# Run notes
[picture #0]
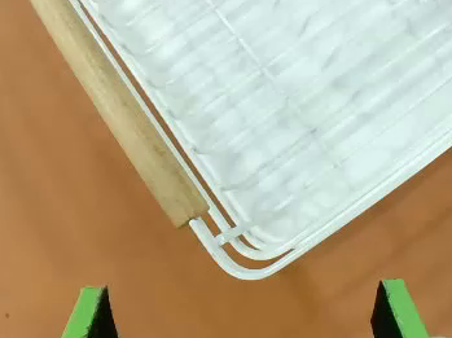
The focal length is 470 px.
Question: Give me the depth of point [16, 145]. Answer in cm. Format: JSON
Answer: {"answer_cm": 33}

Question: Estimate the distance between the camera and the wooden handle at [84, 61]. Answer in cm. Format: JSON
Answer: {"answer_cm": 18}

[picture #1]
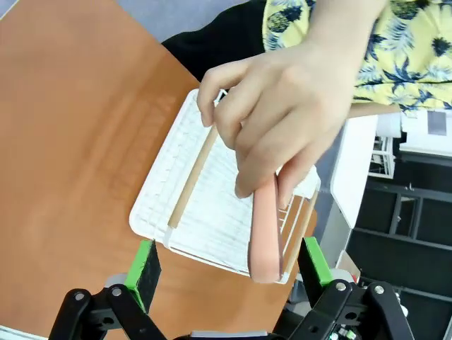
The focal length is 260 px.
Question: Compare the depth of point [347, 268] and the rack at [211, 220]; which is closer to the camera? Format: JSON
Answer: {"answer": "rack at [211, 220]"}

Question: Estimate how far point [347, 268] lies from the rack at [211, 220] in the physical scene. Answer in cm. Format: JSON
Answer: {"answer_cm": 177}

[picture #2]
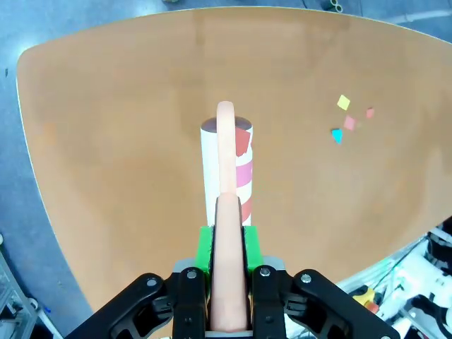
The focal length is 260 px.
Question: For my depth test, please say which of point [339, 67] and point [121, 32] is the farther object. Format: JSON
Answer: {"answer": "point [339, 67]"}

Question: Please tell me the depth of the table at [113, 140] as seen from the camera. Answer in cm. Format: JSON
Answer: {"answer_cm": 35}

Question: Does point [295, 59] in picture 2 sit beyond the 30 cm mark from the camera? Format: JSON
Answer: {"answer": true}

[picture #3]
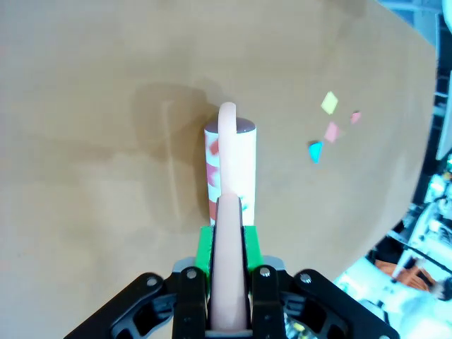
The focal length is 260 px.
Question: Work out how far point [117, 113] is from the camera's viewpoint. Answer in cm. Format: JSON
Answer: {"answer_cm": 17}

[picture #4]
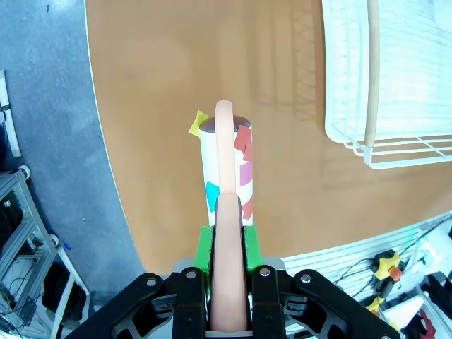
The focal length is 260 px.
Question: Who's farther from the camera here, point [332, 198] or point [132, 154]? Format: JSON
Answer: {"answer": "point [332, 198]"}

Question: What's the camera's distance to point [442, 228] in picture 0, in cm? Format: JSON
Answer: {"answer_cm": 28}

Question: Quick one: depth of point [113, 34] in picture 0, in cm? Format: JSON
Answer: {"answer_cm": 32}

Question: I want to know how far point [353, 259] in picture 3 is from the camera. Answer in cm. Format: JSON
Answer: {"answer_cm": 55}

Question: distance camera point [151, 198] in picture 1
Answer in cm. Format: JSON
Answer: {"answer_cm": 46}

